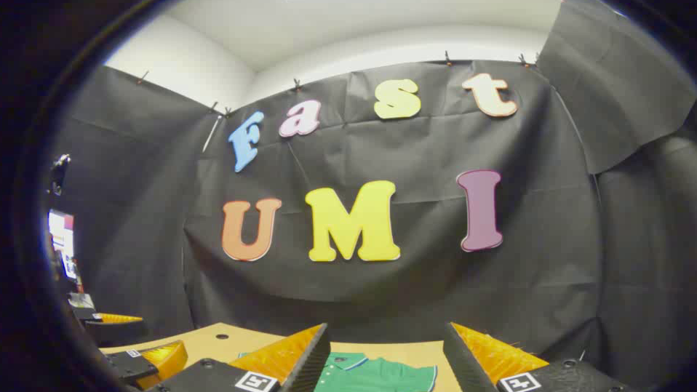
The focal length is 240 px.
is pixel x=221, y=118 behind pixel x=285, y=189 depth-wise
A: Yes
B: No
A
Which sits closer to the camera, pixel x=455, y=174 or pixel x=290, y=60, in this frame?
A: pixel x=455, y=174
B: pixel x=290, y=60
A
I'd like to know the distance between pixel x=285, y=189 and pixel x=198, y=226.
A: 0.553 m
B: 0.863 m
C: 2.100 m
D: 1.346 m
A
How far is pixel x=218, y=98 from where the picture was taken?
A: 2.516 m
B: 1.648 m
B
Please report the distance between the lens and pixel x=198, y=226.
A: 1.021 m
B: 1.675 m
C: 0.622 m
A
